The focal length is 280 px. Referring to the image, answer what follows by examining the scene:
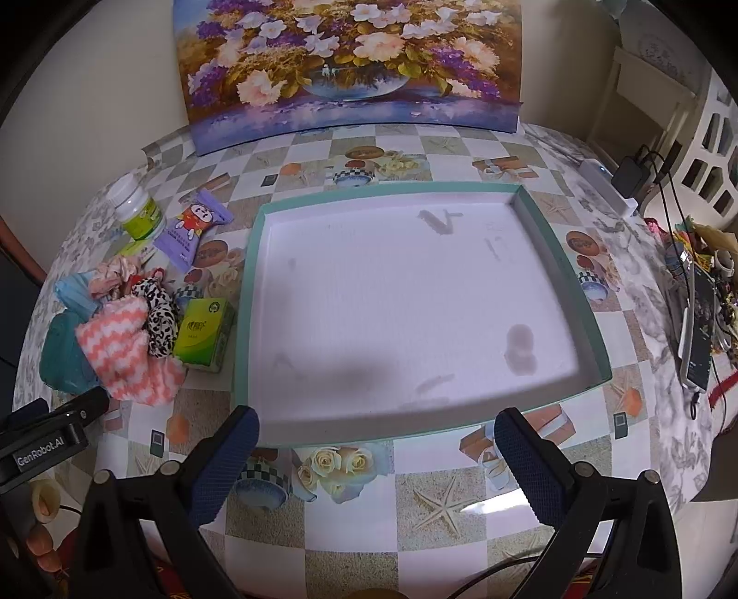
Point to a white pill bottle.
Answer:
(136, 208)

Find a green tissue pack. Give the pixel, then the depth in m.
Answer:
[205, 334], 0.208 m

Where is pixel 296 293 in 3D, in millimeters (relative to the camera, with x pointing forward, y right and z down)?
(243, -69, -27)

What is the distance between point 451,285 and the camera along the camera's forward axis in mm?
241

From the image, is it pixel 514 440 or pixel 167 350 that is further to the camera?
pixel 167 350

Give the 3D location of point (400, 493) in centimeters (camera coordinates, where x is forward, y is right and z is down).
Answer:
(17.5, 1.8, 11.9)

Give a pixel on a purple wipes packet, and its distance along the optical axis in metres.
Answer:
(192, 231), 0.258 metres

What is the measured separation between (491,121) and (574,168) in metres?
0.165

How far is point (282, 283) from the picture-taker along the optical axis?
0.815 ft

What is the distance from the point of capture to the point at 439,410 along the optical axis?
0.197 m

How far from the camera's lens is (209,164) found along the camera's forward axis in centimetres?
37.2

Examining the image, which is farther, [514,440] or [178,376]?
[178,376]

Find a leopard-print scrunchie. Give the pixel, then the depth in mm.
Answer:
(159, 318), 199 mm

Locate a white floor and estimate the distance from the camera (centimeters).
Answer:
[407, 307], 23.3 centimeters

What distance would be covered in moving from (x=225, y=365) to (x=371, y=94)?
438 mm

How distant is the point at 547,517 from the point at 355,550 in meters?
0.157

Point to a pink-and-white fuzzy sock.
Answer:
[125, 355]

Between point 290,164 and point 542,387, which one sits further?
point 290,164

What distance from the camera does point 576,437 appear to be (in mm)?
179

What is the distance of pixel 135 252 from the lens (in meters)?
0.254

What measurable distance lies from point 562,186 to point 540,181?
0.132ft

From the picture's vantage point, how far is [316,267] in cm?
25.4

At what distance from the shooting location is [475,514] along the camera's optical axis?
0.533 feet
